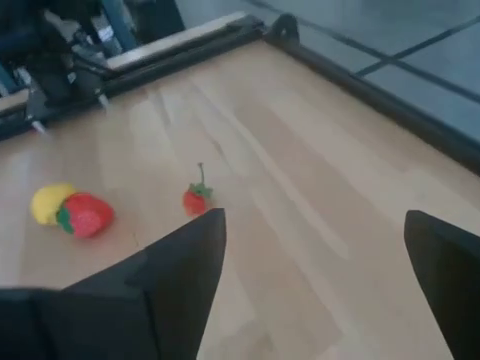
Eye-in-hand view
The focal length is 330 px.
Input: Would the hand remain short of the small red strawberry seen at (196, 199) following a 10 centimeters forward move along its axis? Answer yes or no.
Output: yes
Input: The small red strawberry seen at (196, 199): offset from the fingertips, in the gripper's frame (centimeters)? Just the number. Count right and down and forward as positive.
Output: -10.1, 8.2, 21.2
